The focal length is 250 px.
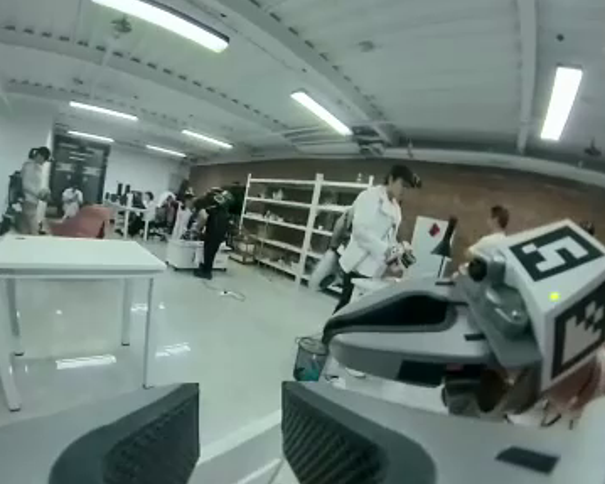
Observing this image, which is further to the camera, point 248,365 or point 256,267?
point 256,267

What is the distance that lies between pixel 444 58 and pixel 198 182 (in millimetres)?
5010

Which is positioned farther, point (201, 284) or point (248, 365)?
point (201, 284)

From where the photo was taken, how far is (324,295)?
14.000 ft

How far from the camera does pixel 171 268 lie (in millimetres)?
3634

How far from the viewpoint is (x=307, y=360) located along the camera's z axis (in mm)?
1760

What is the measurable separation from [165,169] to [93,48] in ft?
10.770

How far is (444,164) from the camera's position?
405.2 cm

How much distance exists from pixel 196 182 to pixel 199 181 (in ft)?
0.316

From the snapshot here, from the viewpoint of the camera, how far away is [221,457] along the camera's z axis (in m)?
0.918

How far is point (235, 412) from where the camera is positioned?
1245 mm

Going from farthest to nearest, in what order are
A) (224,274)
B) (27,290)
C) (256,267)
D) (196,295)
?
(256,267), (224,274), (196,295), (27,290)

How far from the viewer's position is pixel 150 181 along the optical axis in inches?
202.74

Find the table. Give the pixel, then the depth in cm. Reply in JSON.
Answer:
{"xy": [71, 260], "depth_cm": 81.6}

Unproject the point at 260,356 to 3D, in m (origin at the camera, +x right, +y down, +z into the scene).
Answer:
(-0.316, 0.935, 1.925)

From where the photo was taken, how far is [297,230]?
17.199 ft

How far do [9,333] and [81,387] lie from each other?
0.655 m

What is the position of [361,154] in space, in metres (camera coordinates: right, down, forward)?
(1.111, -1.600, 4.660)
